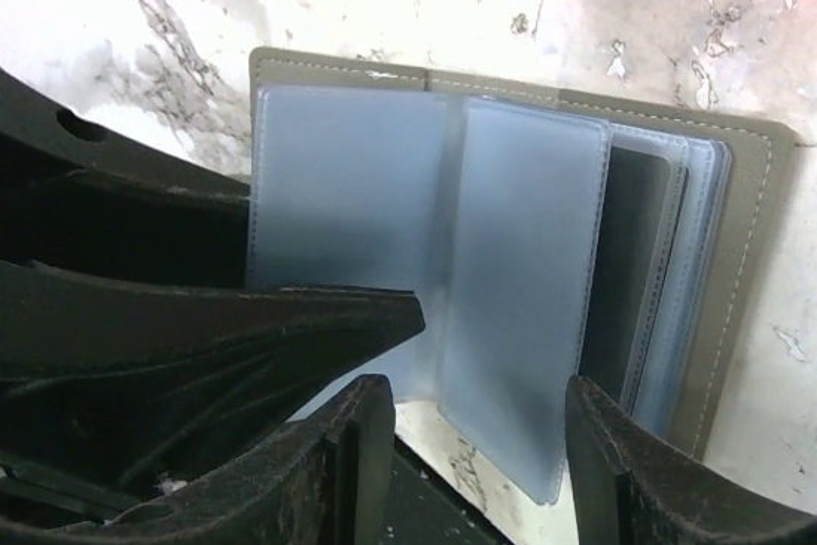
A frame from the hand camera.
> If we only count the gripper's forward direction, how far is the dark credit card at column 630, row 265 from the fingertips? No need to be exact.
about 30 millimetres
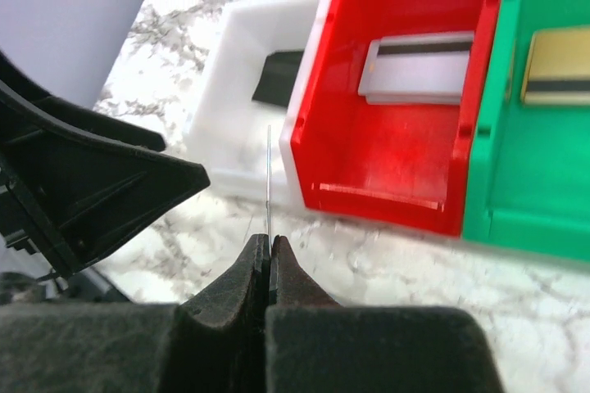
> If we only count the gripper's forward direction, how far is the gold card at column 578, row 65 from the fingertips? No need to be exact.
about 142 millimetres
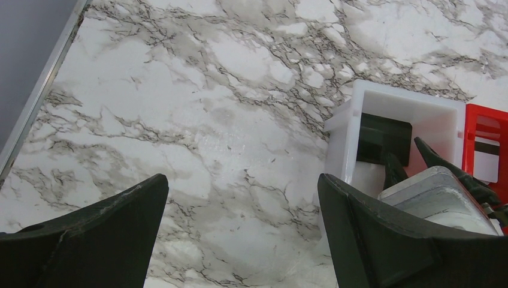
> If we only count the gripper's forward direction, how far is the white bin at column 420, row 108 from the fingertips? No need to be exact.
about 123 millimetres
